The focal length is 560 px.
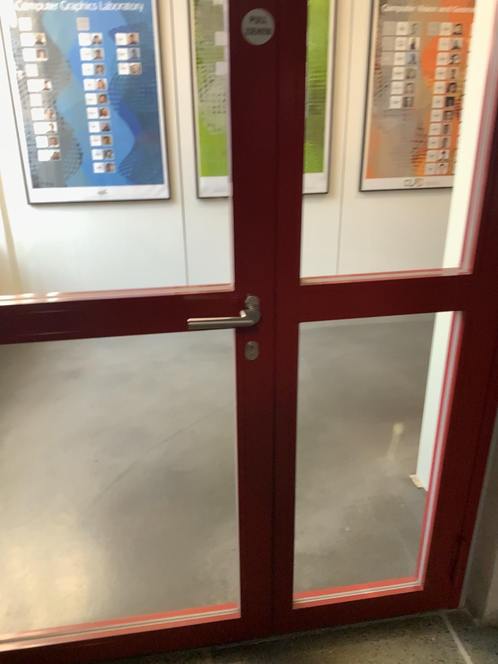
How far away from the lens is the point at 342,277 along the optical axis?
1290mm

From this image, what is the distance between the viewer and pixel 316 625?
1.68 metres

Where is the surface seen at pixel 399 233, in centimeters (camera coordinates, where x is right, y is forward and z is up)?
(110, 411, 71)

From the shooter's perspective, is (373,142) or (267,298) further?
(373,142)

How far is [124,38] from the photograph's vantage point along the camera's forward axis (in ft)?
10.9

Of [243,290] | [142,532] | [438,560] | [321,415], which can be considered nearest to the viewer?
[243,290]

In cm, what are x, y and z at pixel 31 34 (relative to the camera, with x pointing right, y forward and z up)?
(-129, 328, 175)

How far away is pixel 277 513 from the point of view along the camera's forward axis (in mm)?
1492

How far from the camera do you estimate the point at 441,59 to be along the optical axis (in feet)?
12.1

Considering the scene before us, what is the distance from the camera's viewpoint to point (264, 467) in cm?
143

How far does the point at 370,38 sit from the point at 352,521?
9.84ft

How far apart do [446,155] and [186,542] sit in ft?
10.5

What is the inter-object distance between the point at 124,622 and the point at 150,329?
3.10 ft

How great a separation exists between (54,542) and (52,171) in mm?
2459

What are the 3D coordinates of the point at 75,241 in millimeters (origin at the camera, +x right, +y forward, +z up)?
(-1189, 3775, 604)

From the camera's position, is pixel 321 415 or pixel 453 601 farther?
pixel 321 415

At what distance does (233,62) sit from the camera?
1055 millimetres

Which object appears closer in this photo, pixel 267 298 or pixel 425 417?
pixel 267 298

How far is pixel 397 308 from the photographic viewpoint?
1.31 m

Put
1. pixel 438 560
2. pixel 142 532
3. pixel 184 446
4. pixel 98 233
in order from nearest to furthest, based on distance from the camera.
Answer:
pixel 438 560
pixel 142 532
pixel 184 446
pixel 98 233

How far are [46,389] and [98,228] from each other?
48.3 inches

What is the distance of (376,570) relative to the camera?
1881 mm

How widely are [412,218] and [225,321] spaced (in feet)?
10.6
